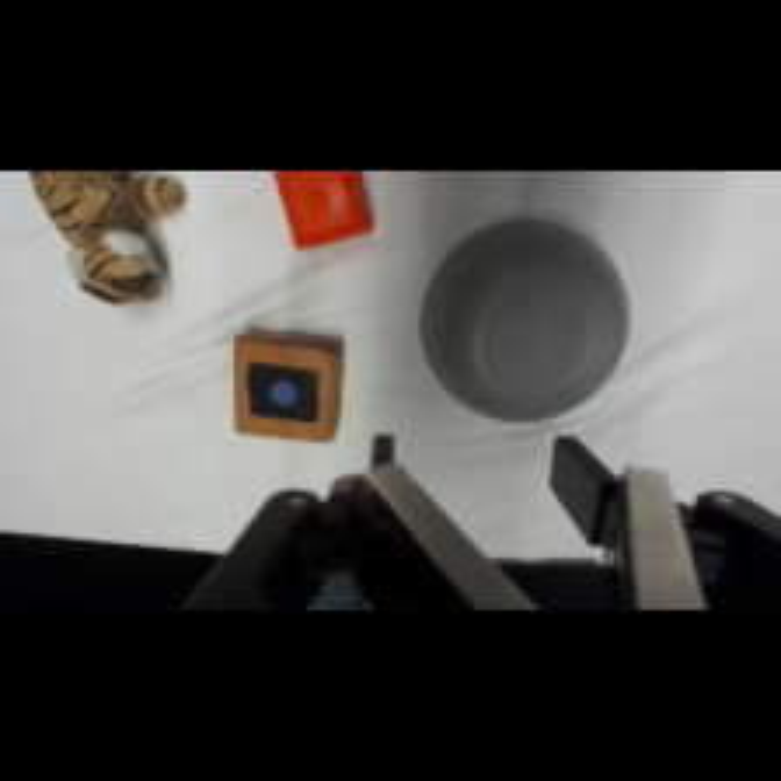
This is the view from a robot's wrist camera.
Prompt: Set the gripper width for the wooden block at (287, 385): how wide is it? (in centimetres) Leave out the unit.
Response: 9.1

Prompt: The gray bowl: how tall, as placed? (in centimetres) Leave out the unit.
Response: 6.7

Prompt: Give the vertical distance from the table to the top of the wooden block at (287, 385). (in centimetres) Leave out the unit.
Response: 3.6

